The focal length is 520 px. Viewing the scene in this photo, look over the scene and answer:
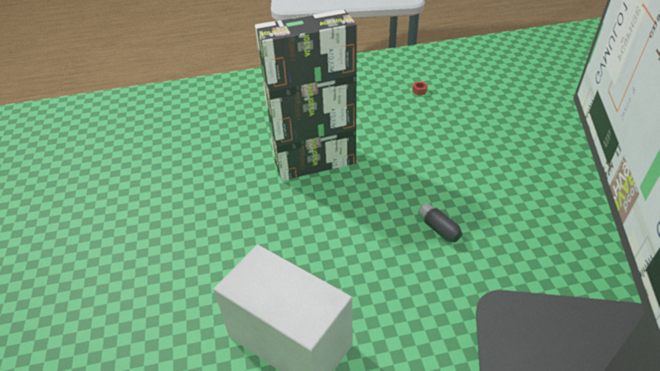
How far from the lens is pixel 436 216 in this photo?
53.8 centimetres

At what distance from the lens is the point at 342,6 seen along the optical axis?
4.811 feet

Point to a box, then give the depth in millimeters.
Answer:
(310, 91), 541 millimeters

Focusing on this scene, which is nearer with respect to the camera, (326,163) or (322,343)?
(322,343)

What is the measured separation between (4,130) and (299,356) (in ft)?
1.831

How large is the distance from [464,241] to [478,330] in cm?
10.8

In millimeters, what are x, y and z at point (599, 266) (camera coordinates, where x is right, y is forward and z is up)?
(265, 511, -80)

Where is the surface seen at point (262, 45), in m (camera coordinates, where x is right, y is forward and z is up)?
(-0.064, 0.491, 0.133)

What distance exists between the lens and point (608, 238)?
536mm

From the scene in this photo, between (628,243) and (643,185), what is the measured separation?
4.3 centimetres

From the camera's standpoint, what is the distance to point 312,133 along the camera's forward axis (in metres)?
0.579

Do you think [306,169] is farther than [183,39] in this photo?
No

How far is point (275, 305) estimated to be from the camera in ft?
1.323

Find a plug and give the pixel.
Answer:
[440,223]

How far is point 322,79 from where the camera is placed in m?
0.536

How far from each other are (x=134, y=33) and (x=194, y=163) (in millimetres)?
1988

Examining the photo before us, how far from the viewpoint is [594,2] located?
95.87 inches

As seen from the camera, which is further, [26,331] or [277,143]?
[277,143]

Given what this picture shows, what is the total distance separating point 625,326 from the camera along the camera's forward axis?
1.484 ft

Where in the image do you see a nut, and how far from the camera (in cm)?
(420, 88), 72.5 cm
